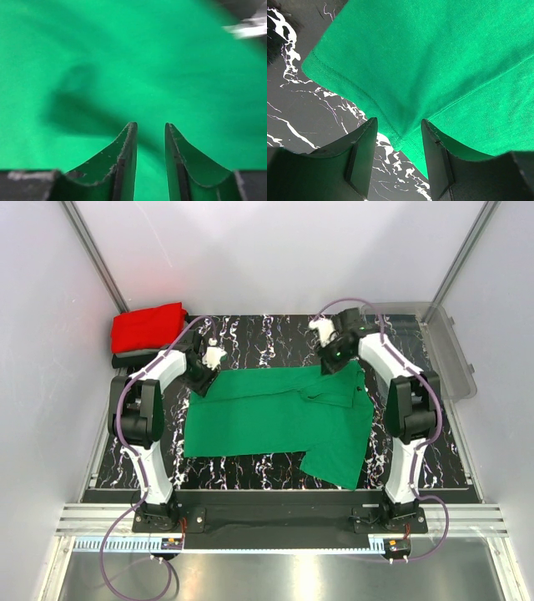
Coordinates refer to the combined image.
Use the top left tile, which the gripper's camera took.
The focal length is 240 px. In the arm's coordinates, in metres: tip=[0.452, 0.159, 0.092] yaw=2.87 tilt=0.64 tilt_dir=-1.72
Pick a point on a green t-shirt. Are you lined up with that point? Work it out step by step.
Green t-shirt: at (76, 38)
Where the gripper would land if it went straight down: (158, 97)
Error right in the picture ~ -0.074 m
Error up in the picture ~ 0.054 m
Picture right, in the arm's axes = (cos(yaw), sin(yaw)) = (cos(2.87), sin(2.87)) = (-0.963, 0.268)
Picture up, in the arm's axes = (-sin(yaw), cos(yaw)) = (-0.268, -0.963)
Move = error right * picture right + error up * picture up = -0.074 * (-0.963, 0.268) + 0.054 * (-0.268, -0.963) = (0.057, -0.072) m
Target = tip + move = (0.452, 0.159) + (0.057, -0.072) = (0.509, 0.087) m
Length of the move = sqrt(0.057**2 + (-0.072)**2) = 0.092 m
Lined up (within 0.02 m)? 0.092 >= 0.02, so no
